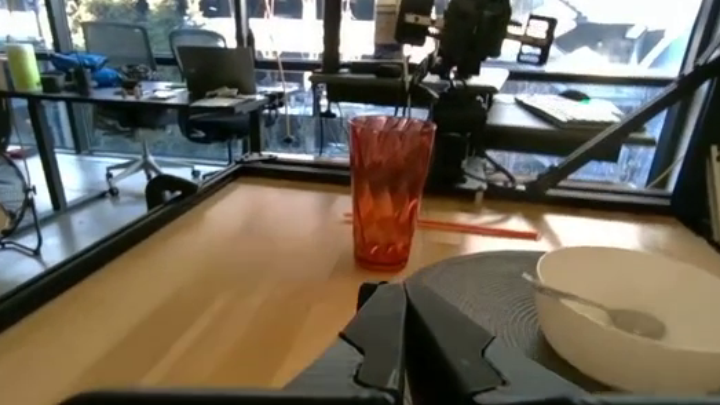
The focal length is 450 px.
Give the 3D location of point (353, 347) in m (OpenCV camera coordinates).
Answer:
(-0.001, 0.023, 0.069)

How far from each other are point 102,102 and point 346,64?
5.112ft

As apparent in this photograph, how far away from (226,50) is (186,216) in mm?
1917

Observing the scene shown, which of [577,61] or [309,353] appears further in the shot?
[577,61]

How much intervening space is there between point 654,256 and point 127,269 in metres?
0.540

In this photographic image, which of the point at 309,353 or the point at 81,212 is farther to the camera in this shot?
the point at 81,212

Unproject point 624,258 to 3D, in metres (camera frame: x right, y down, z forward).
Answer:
(0.253, 0.054, 0.427)

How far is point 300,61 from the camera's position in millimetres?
3361

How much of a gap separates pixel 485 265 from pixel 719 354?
250 millimetres

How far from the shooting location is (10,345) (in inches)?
13.93

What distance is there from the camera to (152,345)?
0.364 m

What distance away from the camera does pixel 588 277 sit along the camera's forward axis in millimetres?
431

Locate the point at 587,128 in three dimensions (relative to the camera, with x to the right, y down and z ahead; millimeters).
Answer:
(491, -159, 979)

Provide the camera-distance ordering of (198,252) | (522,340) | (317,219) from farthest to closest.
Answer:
1. (317,219)
2. (198,252)
3. (522,340)

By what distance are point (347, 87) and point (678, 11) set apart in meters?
2.967

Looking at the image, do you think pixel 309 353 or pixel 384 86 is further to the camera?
pixel 384 86

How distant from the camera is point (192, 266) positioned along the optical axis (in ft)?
1.632

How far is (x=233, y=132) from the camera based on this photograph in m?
2.711

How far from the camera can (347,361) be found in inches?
2.53

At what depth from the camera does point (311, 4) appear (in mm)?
3251

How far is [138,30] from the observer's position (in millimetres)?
3384

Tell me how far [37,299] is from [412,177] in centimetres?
38.5

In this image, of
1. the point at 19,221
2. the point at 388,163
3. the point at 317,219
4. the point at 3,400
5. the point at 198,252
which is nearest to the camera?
the point at 3,400
